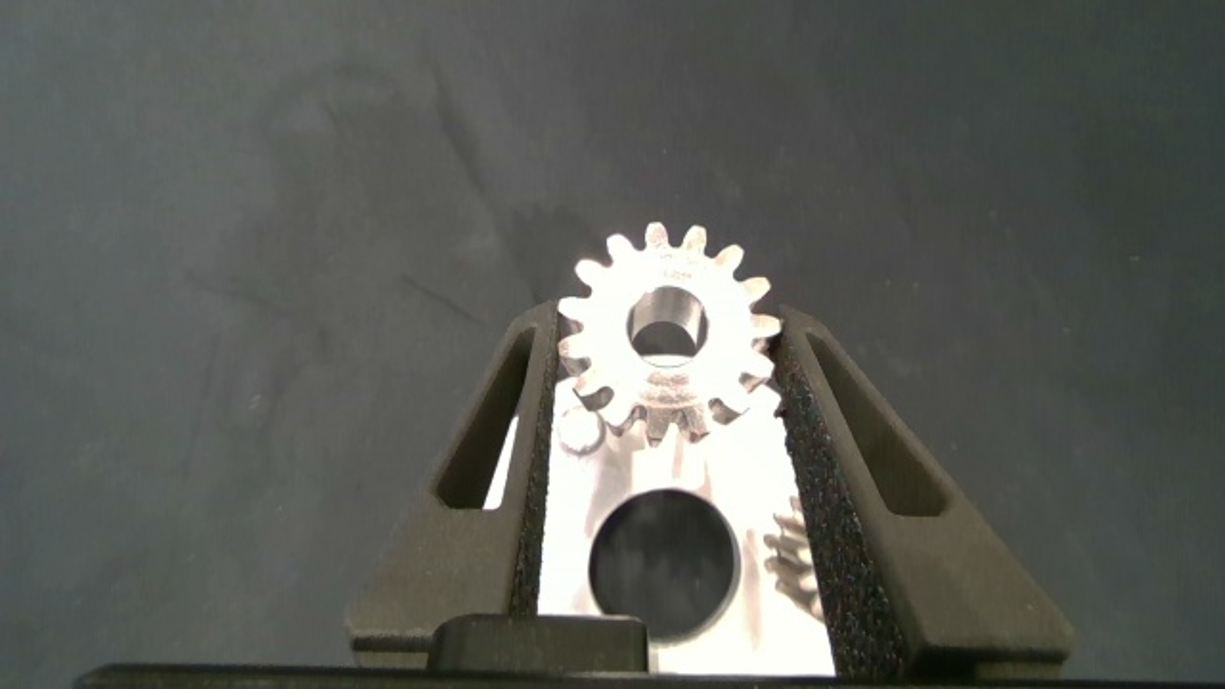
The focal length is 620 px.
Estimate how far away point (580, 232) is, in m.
0.22
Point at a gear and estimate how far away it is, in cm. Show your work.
Location: (665, 286)
Edge pixels: (643, 249), (700, 437)
Span in the image = sqrt((700 - 643)^2 + (437 - 249)^2) = 196 px
Real span ≈ 3.6 cm
Depth = focal length * real span / span in the image = 620 * 3.6 / 196 = 11.4 cm
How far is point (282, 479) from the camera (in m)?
0.20
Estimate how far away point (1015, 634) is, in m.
0.06
